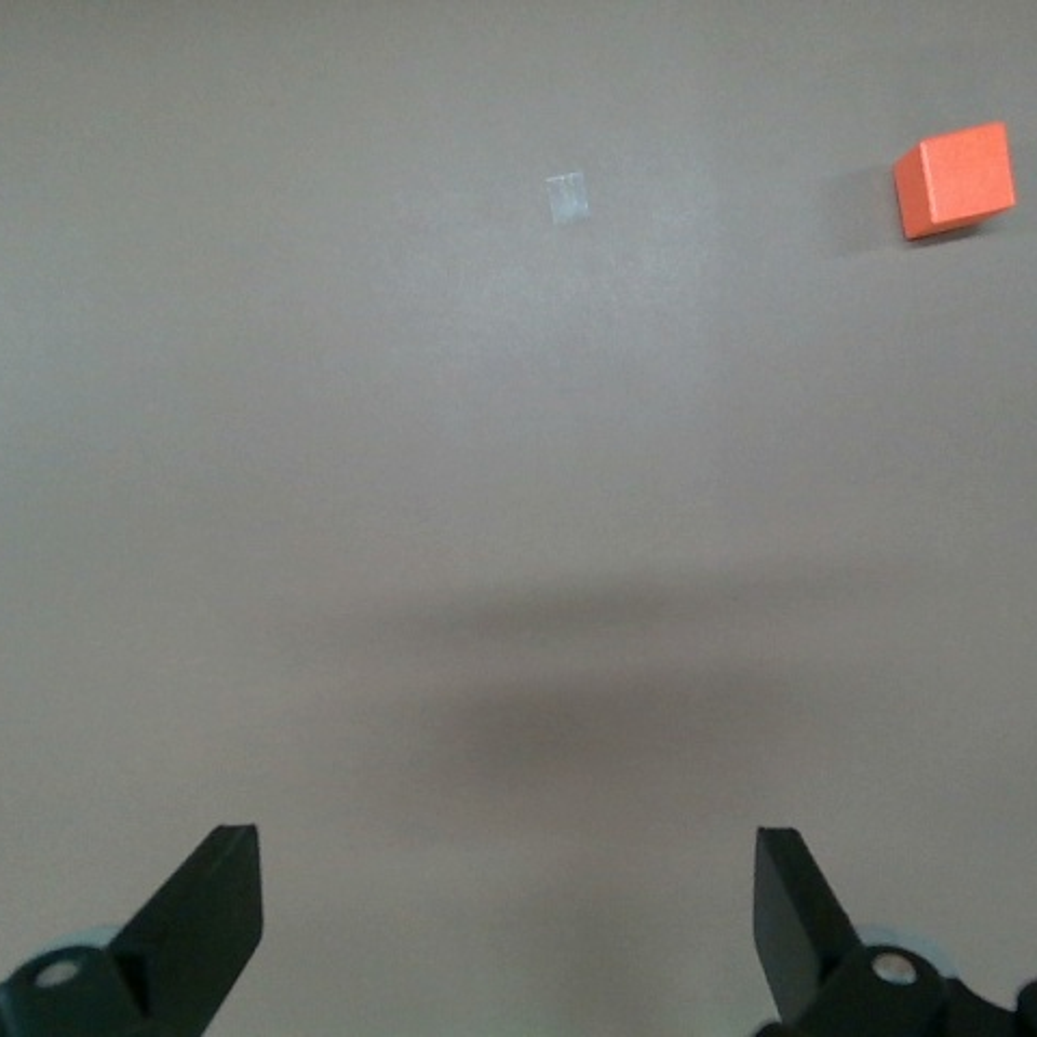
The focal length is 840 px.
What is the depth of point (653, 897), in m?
0.62
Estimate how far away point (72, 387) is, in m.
0.58
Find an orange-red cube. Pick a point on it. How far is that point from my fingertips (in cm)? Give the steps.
Where the fingertips would meet: pixel (511, 844), depth ≈ 16.4 cm
Orange-red cube: pixel (953, 178), depth ≈ 49.9 cm
Ahead = object depth - fingertip depth = 49.9 - 16.4 = 33.5 cm
Right of the fingertips ≈ 24.5 cm
Down from the fingertips ≈ -27.3 cm
Distance = √(ahead² + right² + down²) = √(33.5² + 24.5² + (-27.3)²) = 49.7 cm
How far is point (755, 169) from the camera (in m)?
0.54
